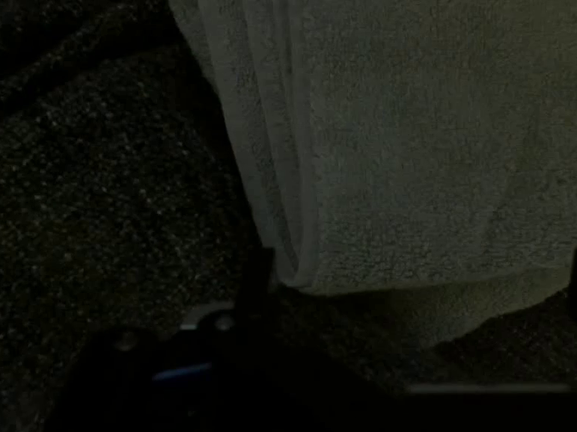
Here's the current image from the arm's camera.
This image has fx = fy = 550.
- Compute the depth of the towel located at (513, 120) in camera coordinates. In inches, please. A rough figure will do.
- 8 inches
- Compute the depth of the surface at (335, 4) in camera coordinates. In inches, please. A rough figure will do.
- 7 inches
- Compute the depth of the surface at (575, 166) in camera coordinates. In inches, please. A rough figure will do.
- 8 inches
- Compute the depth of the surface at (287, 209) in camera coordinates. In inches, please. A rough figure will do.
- 8 inches
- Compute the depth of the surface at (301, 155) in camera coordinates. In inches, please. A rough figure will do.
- 7 inches
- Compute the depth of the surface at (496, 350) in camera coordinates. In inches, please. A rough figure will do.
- 10 inches
